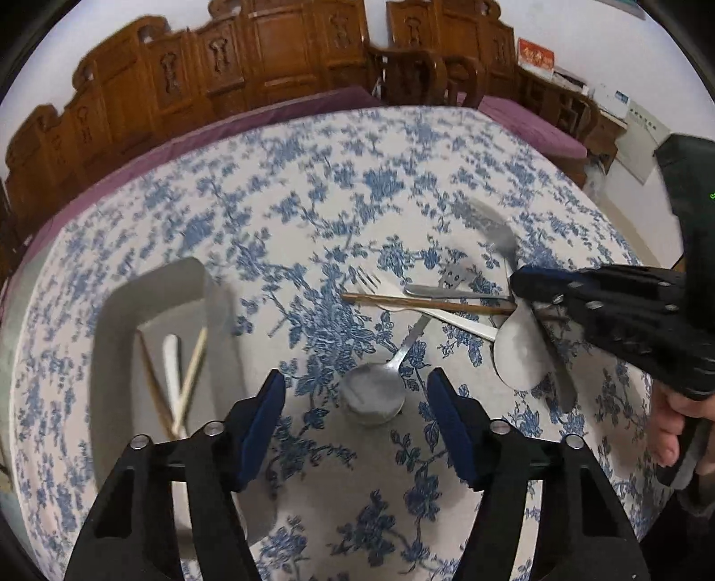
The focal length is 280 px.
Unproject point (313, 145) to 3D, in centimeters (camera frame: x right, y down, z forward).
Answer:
(-6.9, -24.7, 37.3)

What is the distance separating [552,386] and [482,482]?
16.8cm

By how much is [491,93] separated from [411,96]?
74.4 cm

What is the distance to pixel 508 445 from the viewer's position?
6.5 cm

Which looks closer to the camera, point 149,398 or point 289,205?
point 149,398

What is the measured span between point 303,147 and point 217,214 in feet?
0.584

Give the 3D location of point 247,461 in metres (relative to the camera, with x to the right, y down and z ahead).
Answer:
(-0.033, 0.048, 0.069)

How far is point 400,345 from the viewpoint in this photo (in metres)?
0.200

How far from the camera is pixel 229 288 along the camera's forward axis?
0.232 metres

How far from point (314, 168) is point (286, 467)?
13.34 inches

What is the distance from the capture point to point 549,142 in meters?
0.650

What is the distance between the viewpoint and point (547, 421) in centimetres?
16.0

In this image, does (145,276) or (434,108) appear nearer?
(145,276)

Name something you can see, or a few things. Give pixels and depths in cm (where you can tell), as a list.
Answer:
- metal spoon [373, 393]: 17.4 cm
- metal tray [116, 322]
- white spoon [172, 362]: 18.2 cm
- smiley-handled metal utensil [450, 281]: 22.9 cm
- white plastic fork [429, 309]: 21.4 cm

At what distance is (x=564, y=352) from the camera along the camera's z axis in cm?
18.9

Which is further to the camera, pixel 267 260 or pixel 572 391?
pixel 267 260

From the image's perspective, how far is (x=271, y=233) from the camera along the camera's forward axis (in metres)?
0.267

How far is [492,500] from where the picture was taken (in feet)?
0.157
